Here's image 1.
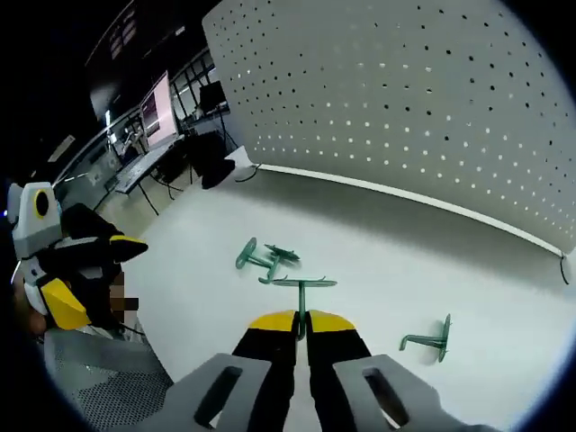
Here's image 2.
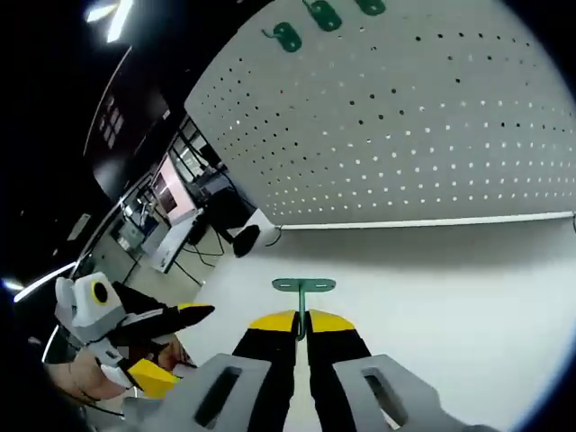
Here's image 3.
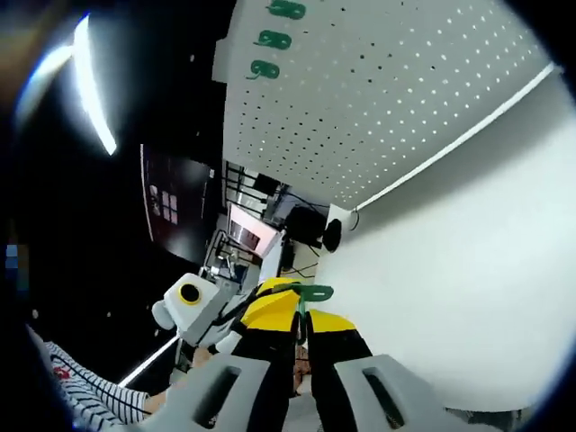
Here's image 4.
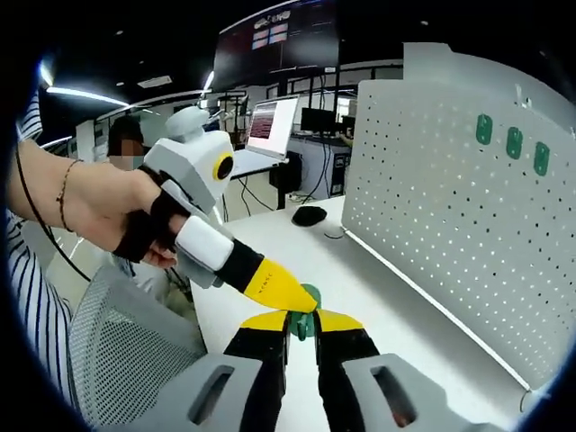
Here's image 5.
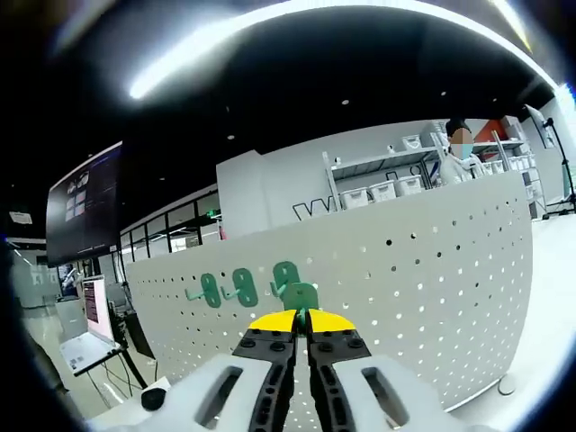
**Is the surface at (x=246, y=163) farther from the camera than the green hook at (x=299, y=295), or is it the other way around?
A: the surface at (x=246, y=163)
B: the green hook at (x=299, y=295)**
A

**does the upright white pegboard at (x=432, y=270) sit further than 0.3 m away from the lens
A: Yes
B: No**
B

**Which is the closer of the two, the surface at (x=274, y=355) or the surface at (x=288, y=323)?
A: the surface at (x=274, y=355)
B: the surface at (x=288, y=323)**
A

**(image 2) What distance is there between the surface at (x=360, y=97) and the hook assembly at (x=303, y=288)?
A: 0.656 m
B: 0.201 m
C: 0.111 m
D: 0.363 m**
B

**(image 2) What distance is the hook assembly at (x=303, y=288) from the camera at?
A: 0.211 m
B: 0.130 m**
B

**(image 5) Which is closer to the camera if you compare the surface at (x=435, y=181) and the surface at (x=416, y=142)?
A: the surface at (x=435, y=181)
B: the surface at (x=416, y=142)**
B

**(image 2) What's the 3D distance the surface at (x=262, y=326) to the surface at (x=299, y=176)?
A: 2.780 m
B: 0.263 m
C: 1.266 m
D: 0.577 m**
B

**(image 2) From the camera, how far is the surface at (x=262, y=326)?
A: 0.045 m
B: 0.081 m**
B

